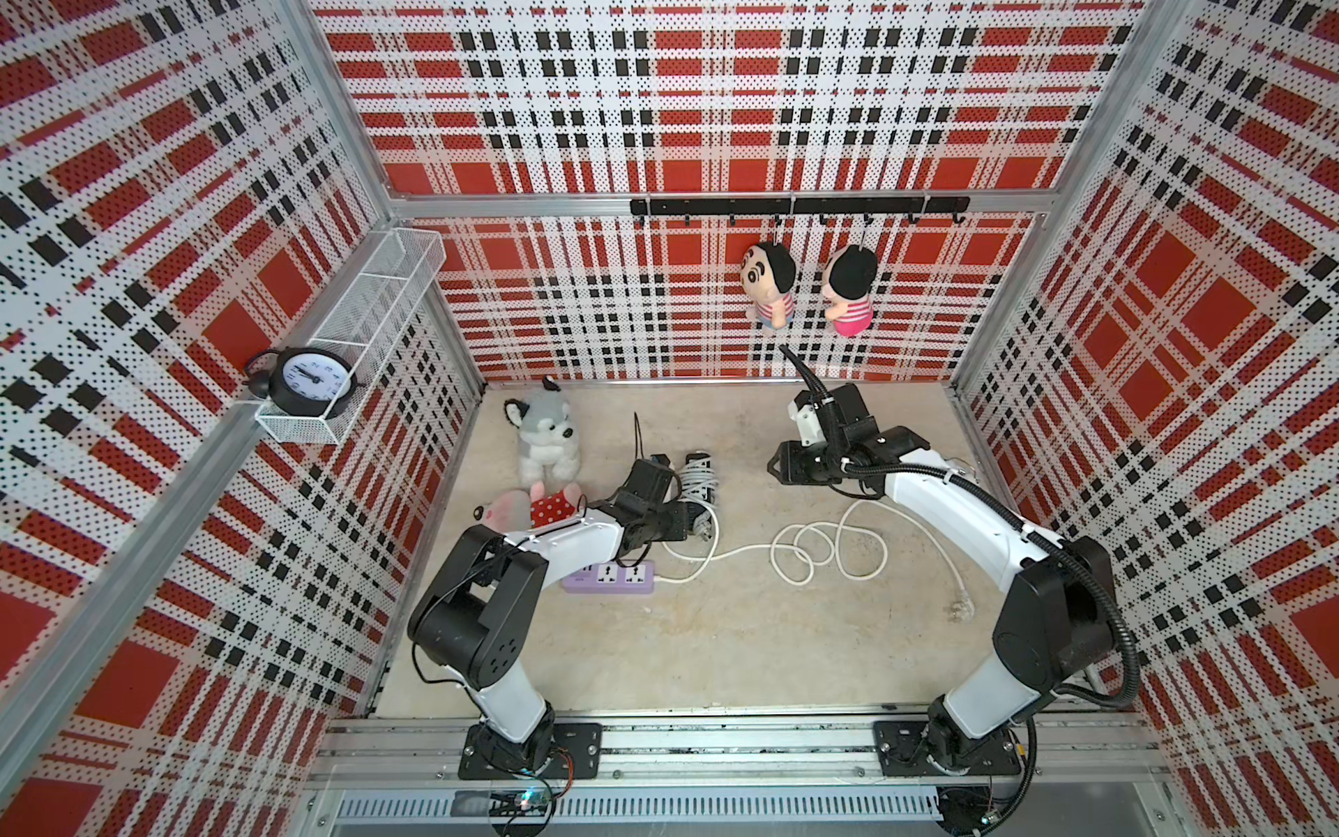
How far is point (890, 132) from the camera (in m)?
0.844
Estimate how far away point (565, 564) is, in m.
0.567
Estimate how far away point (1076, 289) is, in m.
0.901
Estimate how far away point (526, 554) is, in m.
0.507
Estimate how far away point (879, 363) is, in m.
1.247
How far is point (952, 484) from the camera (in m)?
0.552
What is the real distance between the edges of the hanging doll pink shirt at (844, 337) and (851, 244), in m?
0.176
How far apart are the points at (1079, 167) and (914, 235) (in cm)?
26.6
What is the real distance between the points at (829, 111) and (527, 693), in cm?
94.7
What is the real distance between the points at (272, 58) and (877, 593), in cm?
120.8
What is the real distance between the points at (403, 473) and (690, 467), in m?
0.552
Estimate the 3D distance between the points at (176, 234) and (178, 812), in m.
0.627
